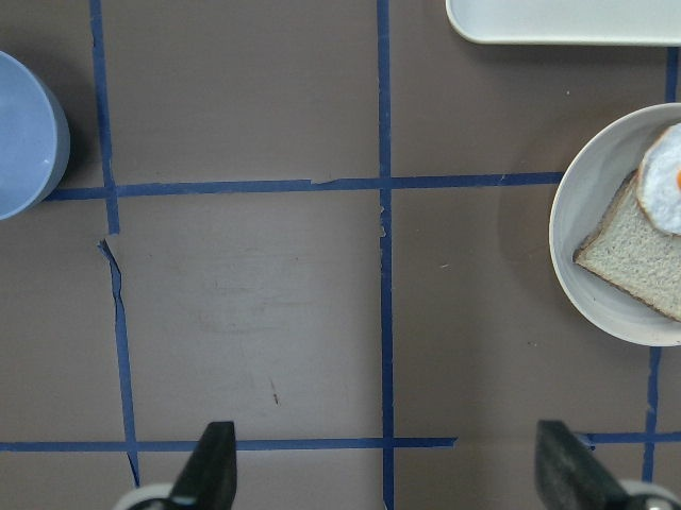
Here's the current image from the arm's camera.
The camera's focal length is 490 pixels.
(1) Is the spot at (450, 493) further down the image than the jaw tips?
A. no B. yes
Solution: B. yes
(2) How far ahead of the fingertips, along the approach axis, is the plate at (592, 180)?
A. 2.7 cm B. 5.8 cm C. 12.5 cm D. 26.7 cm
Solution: D. 26.7 cm
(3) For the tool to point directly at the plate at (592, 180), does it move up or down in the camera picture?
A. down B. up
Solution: B. up
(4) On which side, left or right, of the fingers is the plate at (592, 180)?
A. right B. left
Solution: A. right
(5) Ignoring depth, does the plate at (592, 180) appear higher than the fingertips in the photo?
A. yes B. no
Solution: A. yes
